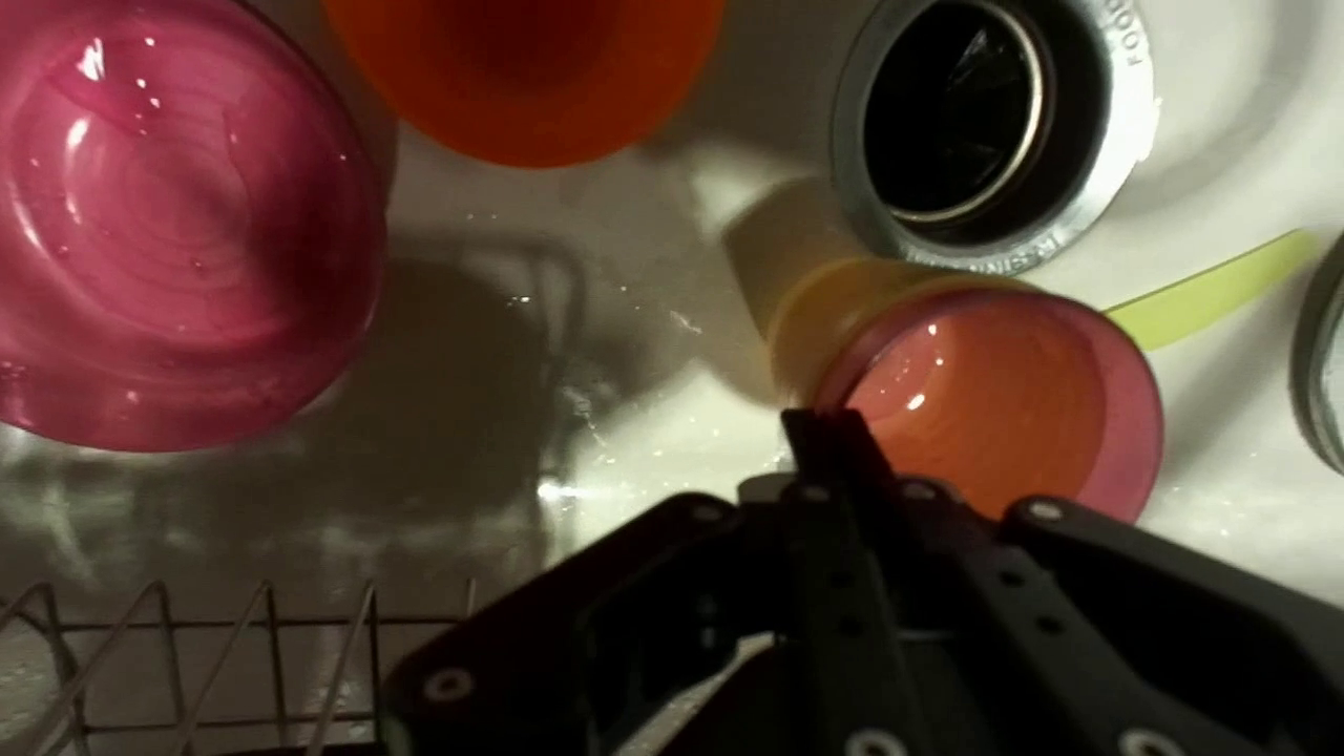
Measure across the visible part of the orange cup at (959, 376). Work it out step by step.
Real span ≈ 13.7 cm
Endpoints: (738, 276), (1158, 466)
Span in the image = sqrt((1158 - 738)^2 + (466 - 276)^2) = 461 px
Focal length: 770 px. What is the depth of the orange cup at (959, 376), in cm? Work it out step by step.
Distance from the camera = focal length * real span / span in the image = 770 * 13.7 / 461 = 22.9 cm
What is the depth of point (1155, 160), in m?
0.272
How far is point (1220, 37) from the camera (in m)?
0.258
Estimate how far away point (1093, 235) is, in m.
0.279
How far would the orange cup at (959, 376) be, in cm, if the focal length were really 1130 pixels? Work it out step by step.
Distance from the camera = focal length * real span / span in the image = 1130 * 13.7 / 461 = 33.6 cm
